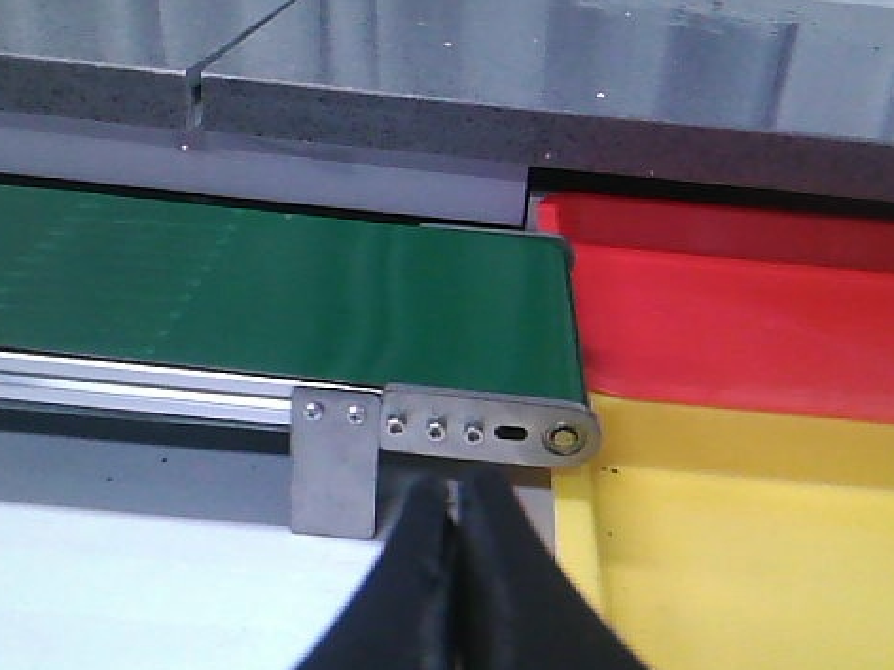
the yellow tray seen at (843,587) distance to camera	361 millimetres
lateral correction for the yellow tray	right
